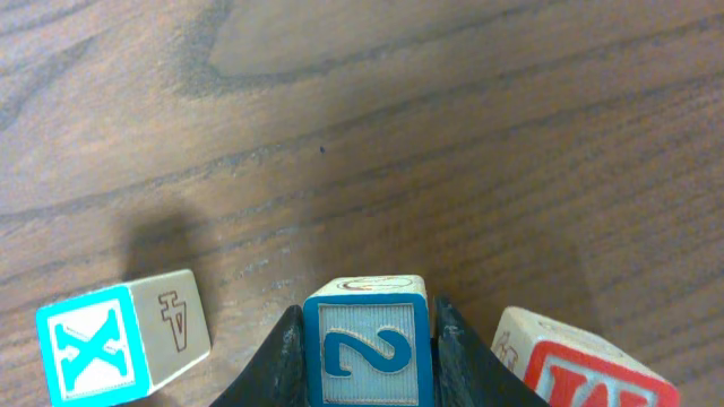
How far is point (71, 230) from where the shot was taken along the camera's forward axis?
13.7 cm

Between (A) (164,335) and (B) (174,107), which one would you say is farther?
(B) (174,107)

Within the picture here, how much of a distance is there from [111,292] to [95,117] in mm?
77

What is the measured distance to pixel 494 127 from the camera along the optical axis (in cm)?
11.6

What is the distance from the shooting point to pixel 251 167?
128 millimetres

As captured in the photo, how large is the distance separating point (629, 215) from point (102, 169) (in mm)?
180

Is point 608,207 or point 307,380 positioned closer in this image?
point 307,380

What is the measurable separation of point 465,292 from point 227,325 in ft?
0.264

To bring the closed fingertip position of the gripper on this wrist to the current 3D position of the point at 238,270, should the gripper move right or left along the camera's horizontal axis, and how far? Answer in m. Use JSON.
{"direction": "left", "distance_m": 0.041}

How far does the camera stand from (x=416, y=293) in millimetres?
80

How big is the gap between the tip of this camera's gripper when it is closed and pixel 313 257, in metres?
0.035

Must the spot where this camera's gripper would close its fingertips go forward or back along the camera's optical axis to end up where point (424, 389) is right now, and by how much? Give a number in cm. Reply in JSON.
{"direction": "back", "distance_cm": 1.8}

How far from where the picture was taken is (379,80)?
0.402 ft

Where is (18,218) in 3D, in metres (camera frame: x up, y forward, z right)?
(-0.007, 0.141, -0.132)

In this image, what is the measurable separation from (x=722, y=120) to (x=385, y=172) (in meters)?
0.099

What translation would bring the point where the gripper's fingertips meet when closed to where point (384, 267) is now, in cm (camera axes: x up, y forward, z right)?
(1.4, 2.4, 0.9)

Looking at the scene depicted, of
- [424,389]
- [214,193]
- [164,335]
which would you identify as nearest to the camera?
[424,389]

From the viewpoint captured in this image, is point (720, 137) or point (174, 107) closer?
point (720, 137)

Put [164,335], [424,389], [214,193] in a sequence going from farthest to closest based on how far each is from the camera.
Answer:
[214,193]
[164,335]
[424,389]

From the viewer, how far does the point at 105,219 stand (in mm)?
135

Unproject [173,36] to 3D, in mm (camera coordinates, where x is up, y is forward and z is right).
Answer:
(62, 135, -69)

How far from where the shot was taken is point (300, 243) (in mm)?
124

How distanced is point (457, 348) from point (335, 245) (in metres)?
0.060

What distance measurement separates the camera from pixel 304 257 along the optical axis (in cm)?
12.3

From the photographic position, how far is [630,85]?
0.111 m

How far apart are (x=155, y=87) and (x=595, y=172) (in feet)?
0.503

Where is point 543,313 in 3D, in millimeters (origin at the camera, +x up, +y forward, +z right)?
(-34, 111, 56)
